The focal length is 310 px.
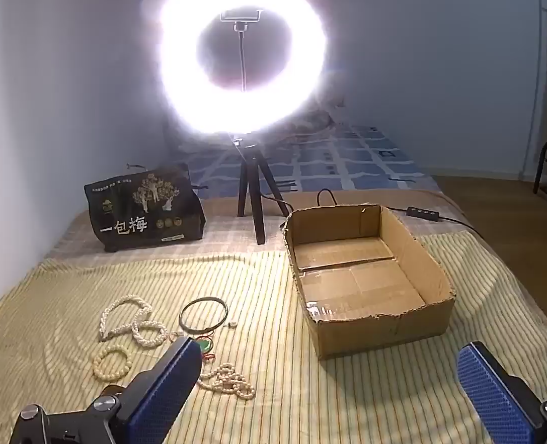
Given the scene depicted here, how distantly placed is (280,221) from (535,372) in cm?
53.0

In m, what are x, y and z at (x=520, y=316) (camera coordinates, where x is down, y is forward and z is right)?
(0.126, 0.310, 0.334)

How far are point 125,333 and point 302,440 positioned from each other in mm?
287

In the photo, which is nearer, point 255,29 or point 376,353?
point 376,353

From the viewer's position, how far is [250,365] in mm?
322

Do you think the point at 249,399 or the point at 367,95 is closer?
the point at 249,399

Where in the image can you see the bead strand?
(229, 380)

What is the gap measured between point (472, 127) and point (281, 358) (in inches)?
76.94

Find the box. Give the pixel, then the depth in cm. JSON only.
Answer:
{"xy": [365, 277], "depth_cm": 43.2}

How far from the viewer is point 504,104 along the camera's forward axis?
1500 millimetres

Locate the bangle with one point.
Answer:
(204, 315)

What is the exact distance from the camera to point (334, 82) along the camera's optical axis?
1.220 meters

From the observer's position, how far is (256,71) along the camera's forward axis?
19.19 inches

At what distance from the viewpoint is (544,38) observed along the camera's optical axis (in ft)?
3.924

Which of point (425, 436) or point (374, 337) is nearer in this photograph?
point (425, 436)

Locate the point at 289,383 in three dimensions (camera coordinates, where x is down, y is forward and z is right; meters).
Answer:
(0.169, 0.295, 0.012)

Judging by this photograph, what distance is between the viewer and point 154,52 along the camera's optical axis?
45.43 inches

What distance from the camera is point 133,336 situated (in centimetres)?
37.3

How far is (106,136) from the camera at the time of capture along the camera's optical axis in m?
0.900

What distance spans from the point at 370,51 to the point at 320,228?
4.814 feet

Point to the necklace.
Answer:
(131,320)
